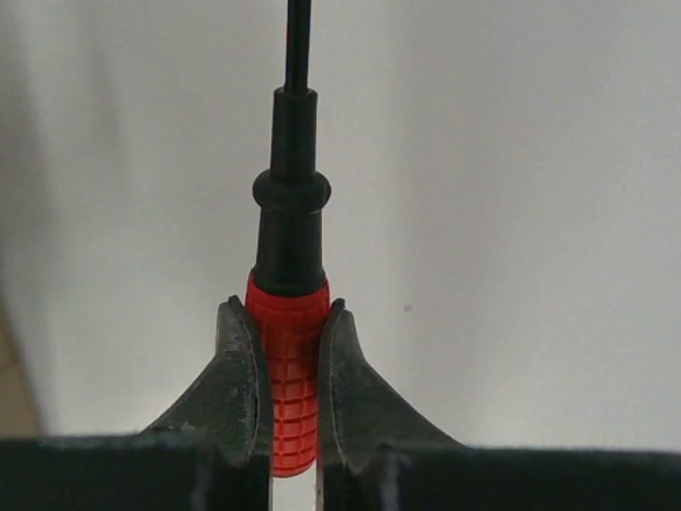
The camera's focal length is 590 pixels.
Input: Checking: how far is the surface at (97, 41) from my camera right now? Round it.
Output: Maybe 33 cm.
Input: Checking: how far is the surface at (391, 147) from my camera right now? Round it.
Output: Maybe 32 cm.
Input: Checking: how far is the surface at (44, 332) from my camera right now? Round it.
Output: Maybe 39 cm.
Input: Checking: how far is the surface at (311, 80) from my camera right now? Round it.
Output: Maybe 32 cm.
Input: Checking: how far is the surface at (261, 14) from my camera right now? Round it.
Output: Maybe 32 cm.
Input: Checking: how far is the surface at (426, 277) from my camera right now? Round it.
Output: Maybe 34 cm.
